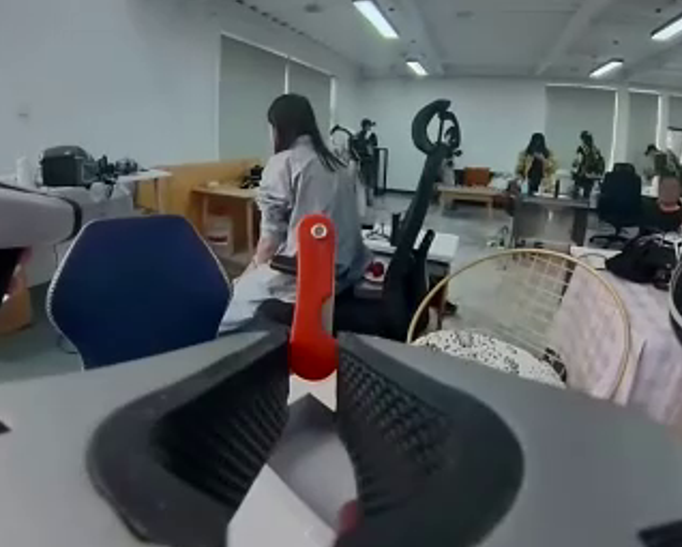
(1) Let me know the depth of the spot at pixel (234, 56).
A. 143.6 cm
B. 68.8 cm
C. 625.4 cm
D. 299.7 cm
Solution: D
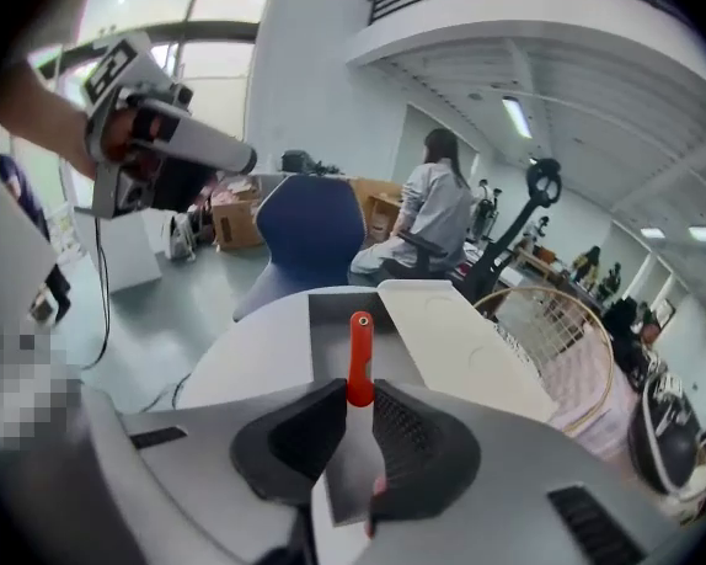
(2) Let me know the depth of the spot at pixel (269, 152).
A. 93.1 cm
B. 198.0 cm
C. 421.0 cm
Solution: B
